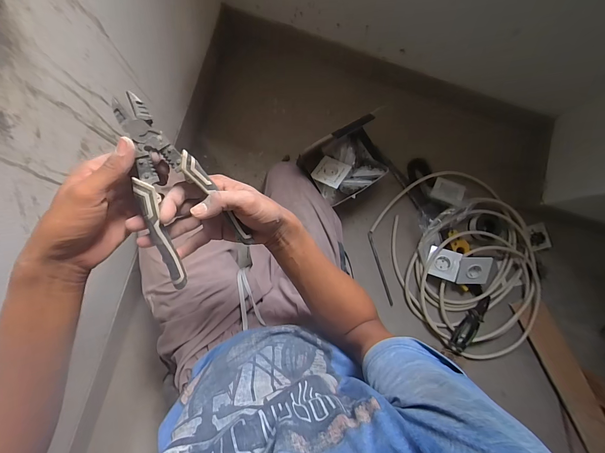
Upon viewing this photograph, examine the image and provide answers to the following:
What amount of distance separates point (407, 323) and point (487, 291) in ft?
0.90

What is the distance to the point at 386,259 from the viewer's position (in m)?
0.88

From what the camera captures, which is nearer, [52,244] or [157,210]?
[52,244]

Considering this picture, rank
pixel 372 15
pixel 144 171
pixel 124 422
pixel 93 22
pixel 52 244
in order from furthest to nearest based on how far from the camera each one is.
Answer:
pixel 124 422
pixel 372 15
pixel 93 22
pixel 144 171
pixel 52 244

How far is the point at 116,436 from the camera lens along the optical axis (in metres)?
0.78

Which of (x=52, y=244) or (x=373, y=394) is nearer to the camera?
(x=52, y=244)

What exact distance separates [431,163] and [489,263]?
0.53 metres

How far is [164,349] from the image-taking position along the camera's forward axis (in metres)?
0.54

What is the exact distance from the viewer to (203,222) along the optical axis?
34.2 centimetres

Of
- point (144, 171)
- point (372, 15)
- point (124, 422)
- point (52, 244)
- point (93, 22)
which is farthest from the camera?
point (124, 422)

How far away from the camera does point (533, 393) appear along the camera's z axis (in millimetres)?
879

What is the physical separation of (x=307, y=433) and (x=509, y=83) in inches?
36.58

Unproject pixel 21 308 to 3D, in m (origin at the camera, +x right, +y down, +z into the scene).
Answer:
(-0.245, 0.072, 0.251)

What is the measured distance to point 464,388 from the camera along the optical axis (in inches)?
10.22

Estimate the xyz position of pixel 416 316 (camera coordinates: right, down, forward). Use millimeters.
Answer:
(345, 272, 872)

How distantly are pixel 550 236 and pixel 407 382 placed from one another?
92.6cm

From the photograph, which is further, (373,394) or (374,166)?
(374,166)

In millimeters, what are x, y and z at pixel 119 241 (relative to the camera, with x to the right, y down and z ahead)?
(-188, 15, 296)

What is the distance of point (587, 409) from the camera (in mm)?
872

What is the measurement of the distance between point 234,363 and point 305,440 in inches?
8.07

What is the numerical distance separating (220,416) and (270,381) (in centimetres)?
7.8

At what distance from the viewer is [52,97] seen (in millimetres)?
368

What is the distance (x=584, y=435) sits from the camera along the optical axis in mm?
857
